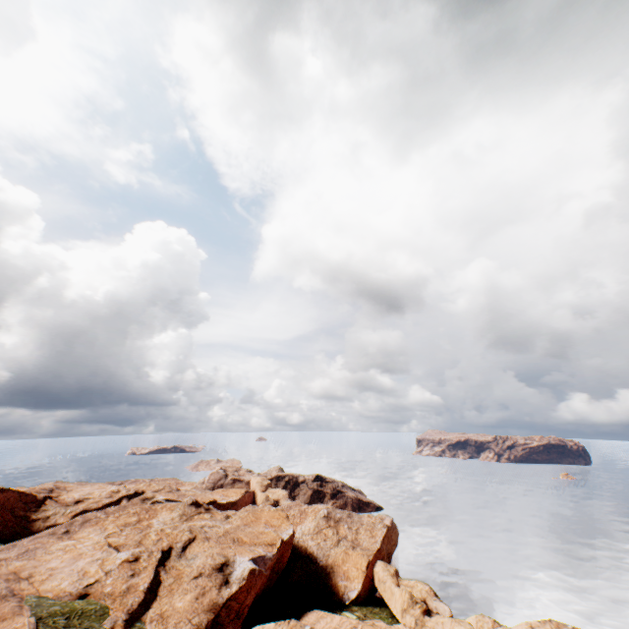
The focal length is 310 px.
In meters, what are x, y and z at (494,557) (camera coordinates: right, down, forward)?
(36.84, 49.69, 64.25)

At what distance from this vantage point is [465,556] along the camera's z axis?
64.5 m

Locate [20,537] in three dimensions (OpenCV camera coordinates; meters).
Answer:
(-47.91, 36.23, 51.19)

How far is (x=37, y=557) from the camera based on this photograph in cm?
3675

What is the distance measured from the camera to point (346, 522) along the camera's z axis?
6400 centimetres

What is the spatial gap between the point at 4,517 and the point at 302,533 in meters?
50.5

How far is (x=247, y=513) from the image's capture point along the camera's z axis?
174ft

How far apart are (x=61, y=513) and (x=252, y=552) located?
46.5m

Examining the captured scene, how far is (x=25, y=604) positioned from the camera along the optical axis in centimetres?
2802

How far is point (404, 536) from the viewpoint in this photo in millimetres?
75125

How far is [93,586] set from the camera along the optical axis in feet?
109

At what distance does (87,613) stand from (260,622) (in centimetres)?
1745

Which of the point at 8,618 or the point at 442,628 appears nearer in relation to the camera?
the point at 8,618

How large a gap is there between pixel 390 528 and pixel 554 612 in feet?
83.7

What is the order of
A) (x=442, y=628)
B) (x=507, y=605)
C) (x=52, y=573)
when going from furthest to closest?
(x=507, y=605)
(x=442, y=628)
(x=52, y=573)

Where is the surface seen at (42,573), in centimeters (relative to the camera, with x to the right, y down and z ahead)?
(-2954, 2815, 3419)

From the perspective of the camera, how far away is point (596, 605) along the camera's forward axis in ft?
159

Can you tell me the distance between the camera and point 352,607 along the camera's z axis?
4400cm

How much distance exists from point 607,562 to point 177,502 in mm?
86438

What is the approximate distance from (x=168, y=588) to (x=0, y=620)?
45.9 ft

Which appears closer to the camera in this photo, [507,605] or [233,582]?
[233,582]

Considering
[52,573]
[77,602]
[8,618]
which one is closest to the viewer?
[8,618]

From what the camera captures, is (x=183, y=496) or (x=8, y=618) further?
(x=183, y=496)
